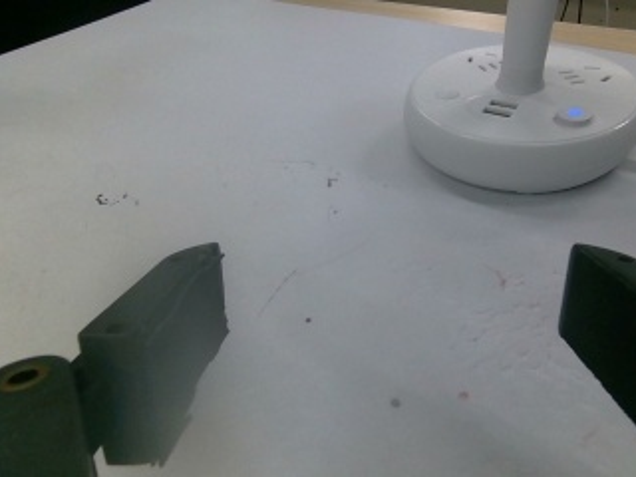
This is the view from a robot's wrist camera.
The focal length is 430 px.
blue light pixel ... (573, 114)
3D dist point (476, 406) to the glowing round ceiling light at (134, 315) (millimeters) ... Not in the image
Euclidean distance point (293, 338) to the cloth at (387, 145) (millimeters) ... Not visible
